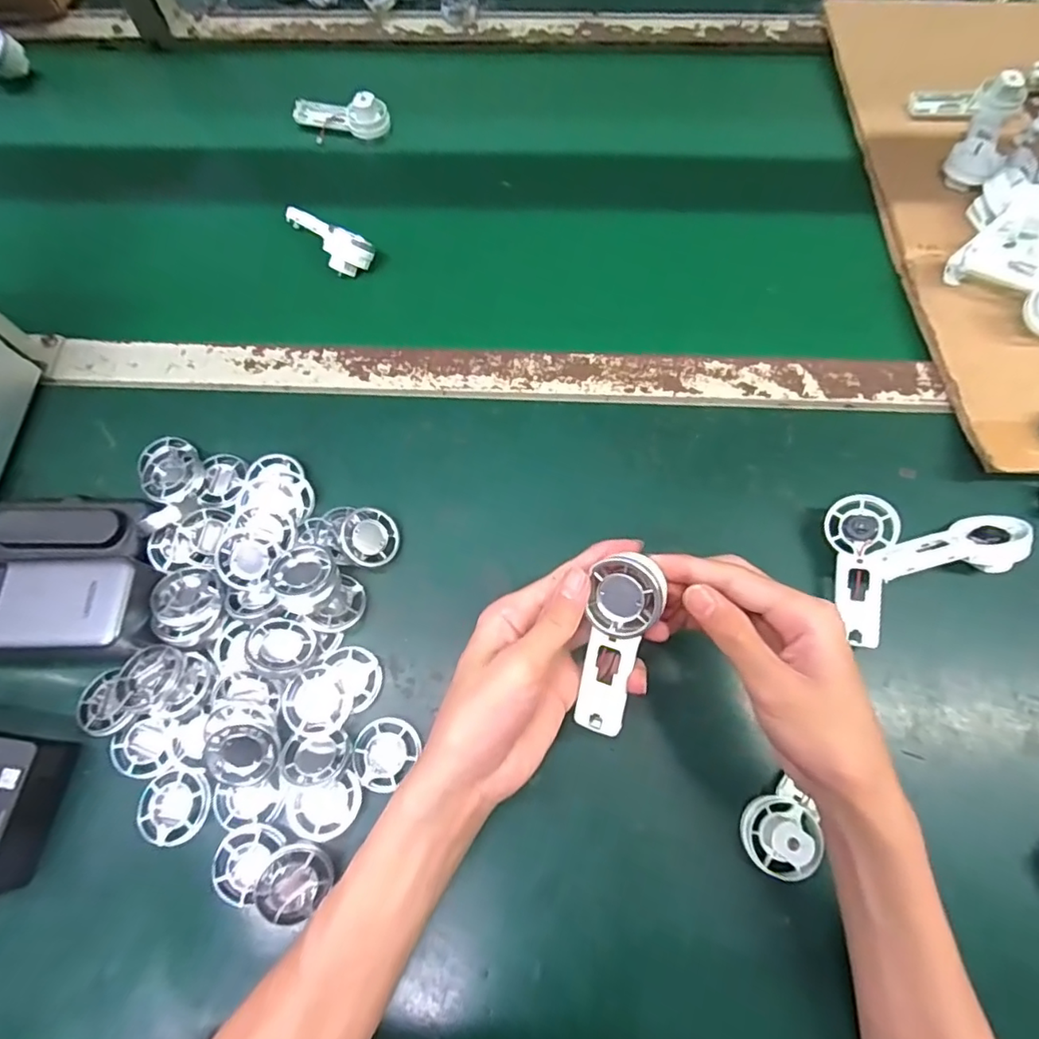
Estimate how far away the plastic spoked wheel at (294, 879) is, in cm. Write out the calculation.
Endpoints: (318, 846), (269, 922)
Actual size ≈ 4.8 cm
Size in the image = √((318 - 269)² + (922 - 846)²) = 90 px
Focal length ≈ 570 px
Depth = focal length · actual size / size in the image = 570 · 4.8 / 90 = 30.4 cm
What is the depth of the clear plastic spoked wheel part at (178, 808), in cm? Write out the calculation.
Endpoints: (173, 769), (173, 847)
Actual size ≈ 4.5 cm
Size in the image = 847 - 769 = 78 px
Depth = focal length · actual size / size in the image = 570 · 4.5 / 78 = 32.9 cm
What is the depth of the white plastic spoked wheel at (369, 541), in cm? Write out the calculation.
Endpoints: (338, 538), (400, 538)
Actual size ≈ 4.1 cm
Size in the image = 400 - 338 = 62 px
Depth = focal length · actual size / size in the image = 570 · 4.1 / 62 = 37.7 cm
